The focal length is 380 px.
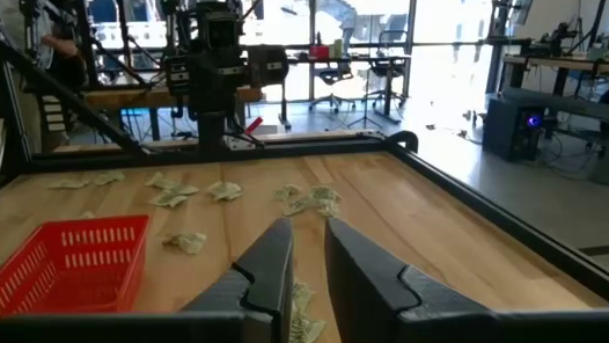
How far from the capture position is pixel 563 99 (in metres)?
3.067

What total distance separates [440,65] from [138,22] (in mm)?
3356

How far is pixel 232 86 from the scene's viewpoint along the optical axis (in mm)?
580

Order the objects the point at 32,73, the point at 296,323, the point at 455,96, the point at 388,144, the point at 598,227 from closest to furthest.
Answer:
the point at 296,323 → the point at 32,73 → the point at 388,144 → the point at 598,227 → the point at 455,96

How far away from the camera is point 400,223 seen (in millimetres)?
513

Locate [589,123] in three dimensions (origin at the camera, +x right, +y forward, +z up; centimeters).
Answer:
(241.5, 333.7, 40.7)

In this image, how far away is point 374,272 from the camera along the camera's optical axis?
7.1 centimetres

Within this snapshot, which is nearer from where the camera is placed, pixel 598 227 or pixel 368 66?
pixel 598 227

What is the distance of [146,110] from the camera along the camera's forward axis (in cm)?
185.4

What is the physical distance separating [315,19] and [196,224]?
164.36 inches

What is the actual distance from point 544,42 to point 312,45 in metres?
2.105

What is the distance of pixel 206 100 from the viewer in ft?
1.873

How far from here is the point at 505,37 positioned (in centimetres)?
355.2

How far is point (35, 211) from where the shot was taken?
52.8 centimetres

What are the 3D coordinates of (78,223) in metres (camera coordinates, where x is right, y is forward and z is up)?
(-0.242, 0.386, -0.055)

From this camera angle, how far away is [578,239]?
86.50 inches

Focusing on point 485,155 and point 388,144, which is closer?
point 388,144

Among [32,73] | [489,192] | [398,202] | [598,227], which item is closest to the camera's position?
[398,202]

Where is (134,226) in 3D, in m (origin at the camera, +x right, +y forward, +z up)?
(-0.185, 0.400, -0.060)

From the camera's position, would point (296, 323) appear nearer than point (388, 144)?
Yes

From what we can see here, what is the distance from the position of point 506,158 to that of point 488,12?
6.750 feet

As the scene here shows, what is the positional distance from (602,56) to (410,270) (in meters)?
3.454

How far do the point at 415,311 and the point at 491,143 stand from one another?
380.9 cm
